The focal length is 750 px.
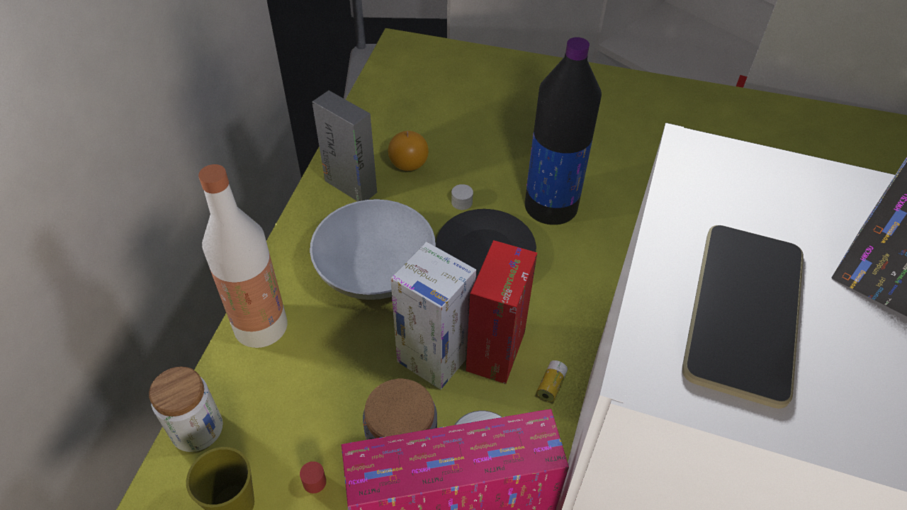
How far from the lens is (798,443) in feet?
1.61

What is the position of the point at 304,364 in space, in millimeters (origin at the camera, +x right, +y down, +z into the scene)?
(-206, 151, 1039)

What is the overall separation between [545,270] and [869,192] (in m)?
0.56

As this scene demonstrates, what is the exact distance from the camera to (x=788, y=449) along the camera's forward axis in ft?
1.60

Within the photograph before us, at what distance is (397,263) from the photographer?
115.1 cm

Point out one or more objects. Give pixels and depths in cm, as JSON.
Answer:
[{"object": "jar", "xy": [186, 409], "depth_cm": 87.9}, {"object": "box", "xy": [499, 310], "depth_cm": 90.4}]

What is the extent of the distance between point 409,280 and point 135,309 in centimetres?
69.0

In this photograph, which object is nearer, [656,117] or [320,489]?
[320,489]

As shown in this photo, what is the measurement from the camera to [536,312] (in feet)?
3.61

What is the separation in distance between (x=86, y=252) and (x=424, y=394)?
649 mm

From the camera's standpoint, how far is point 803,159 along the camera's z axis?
26.16 inches

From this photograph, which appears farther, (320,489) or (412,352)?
(412,352)

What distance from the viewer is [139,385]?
1.42m

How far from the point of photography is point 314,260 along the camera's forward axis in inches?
43.35

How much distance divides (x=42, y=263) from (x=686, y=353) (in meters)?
0.94

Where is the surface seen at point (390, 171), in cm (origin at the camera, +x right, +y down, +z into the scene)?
(-10.8, -14.3, 128.6)

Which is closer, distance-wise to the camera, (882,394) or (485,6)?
(882,394)

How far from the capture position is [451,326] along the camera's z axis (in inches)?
36.67
